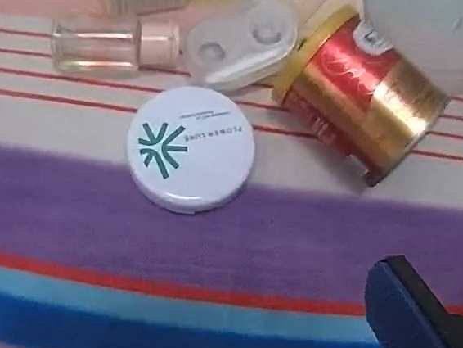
In the picture, would the red-and-gold tin at (343, 82) be moved right or left to get to the white round compact at (190, 148)?
Left.
In this photo, which way must the white round compact at (190, 148) travel vertically to reach the red-and-gold tin at (343, 82): up or down?
Up.
Is the white round compact at (190, 148) narrow enough to fit between fingers with a 12cm opening? Write 1 for yes and 0 for no.
1
